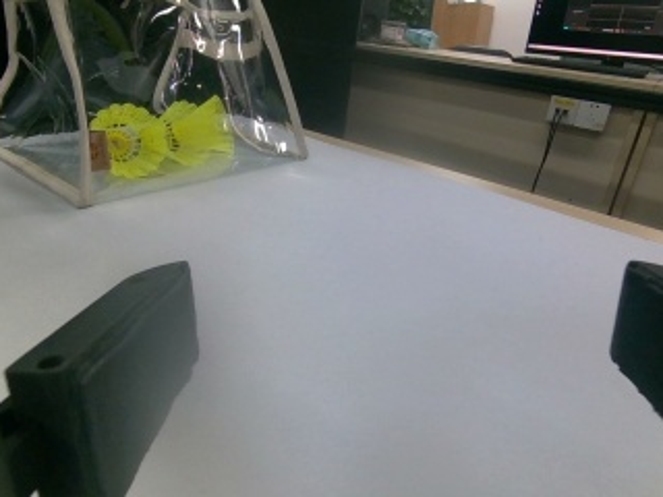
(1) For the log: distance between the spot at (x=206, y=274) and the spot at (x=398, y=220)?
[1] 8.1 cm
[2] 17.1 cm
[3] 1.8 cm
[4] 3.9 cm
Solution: 2
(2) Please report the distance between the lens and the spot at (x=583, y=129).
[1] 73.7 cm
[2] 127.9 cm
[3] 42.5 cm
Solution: 2
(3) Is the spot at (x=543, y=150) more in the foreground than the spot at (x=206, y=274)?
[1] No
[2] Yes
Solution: 1
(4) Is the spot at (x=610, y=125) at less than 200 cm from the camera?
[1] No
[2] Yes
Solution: 2
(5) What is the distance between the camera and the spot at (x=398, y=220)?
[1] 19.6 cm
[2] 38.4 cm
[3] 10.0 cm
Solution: 2
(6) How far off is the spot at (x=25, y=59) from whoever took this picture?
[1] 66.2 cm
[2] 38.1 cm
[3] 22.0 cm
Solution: 2
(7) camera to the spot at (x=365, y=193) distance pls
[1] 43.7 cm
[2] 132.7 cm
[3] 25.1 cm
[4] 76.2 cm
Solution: 1
